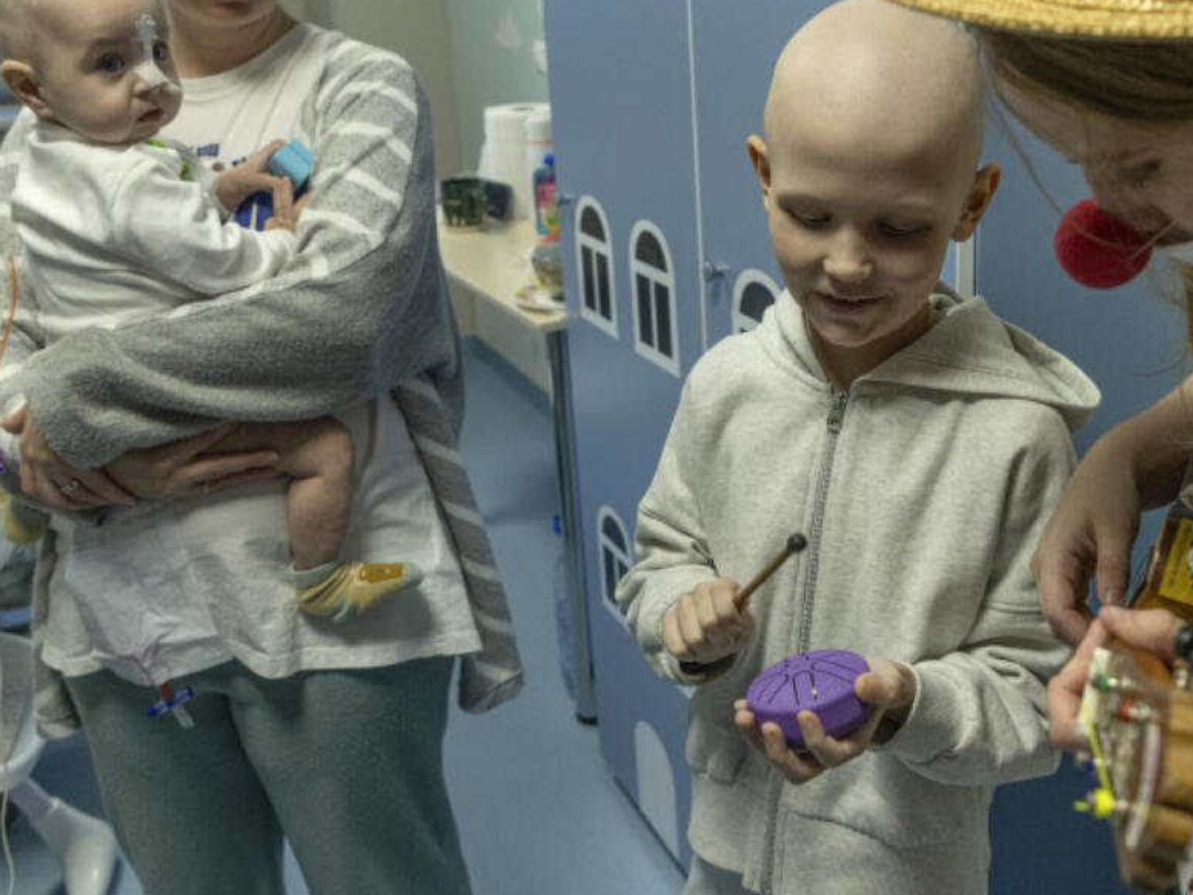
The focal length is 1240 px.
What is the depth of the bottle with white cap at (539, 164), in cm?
296.3
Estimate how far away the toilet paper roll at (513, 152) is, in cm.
326.8
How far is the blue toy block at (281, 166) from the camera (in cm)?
129.9
